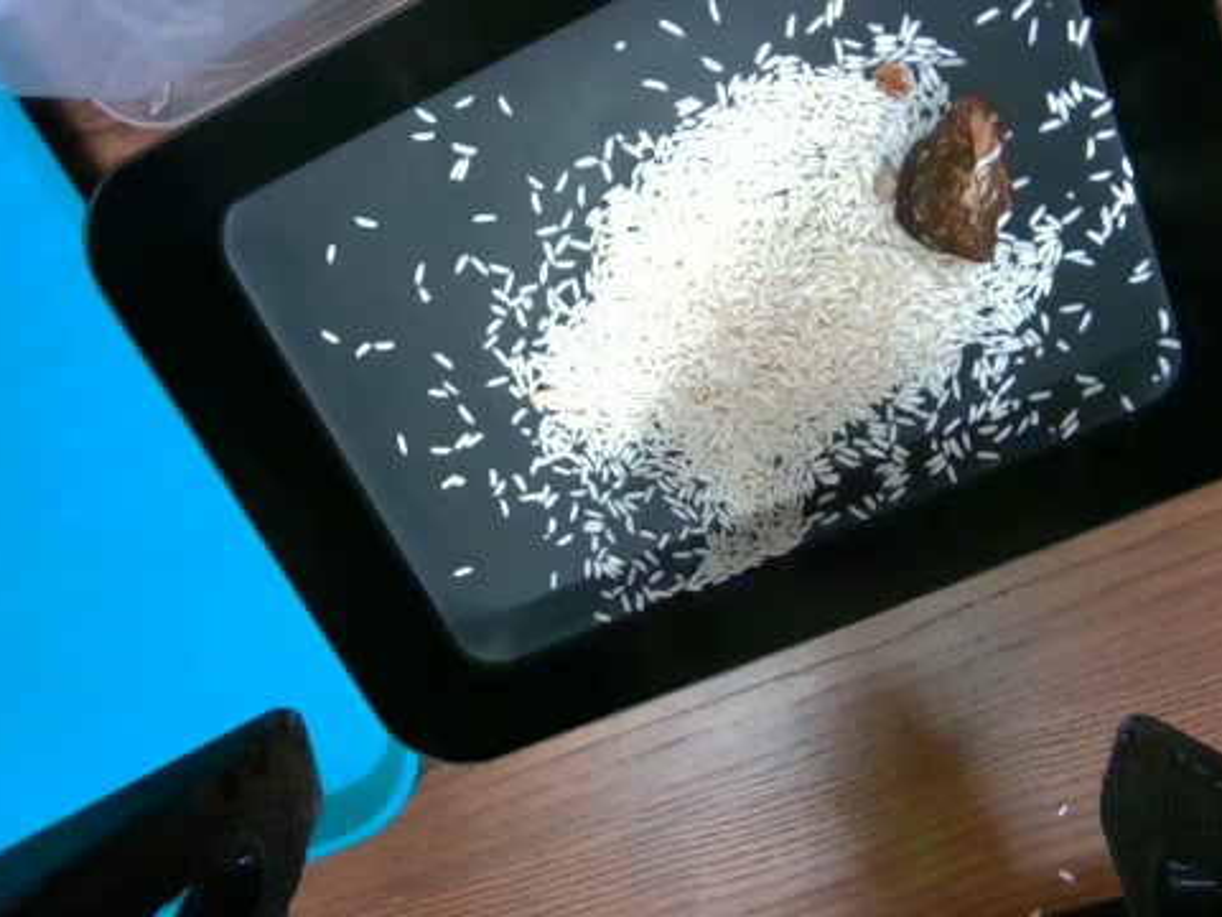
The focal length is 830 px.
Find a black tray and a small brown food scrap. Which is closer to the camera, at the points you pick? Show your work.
Black tray: at (467, 704), depth ≈ 26.6 cm
Small brown food scrap: at (953, 199), depth ≈ 20.0 cm
Comparison: 20.0 < 26.6
Closer: small brown food scrap
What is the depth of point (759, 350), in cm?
24.1
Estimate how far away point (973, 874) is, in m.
0.301
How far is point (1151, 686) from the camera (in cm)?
27.6
